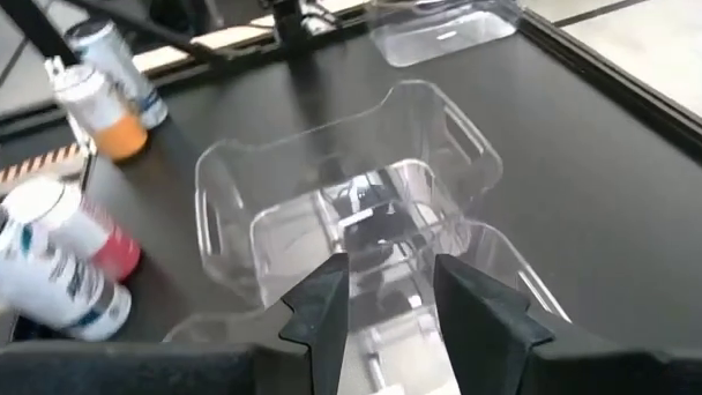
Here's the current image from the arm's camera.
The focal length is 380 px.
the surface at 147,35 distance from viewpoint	0.60 m.
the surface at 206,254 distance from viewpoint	0.29 m.
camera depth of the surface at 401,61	0.60 m.
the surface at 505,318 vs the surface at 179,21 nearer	The surface at 505,318.
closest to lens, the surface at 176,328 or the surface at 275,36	The surface at 176,328.
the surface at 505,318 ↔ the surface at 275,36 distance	0.73 m.
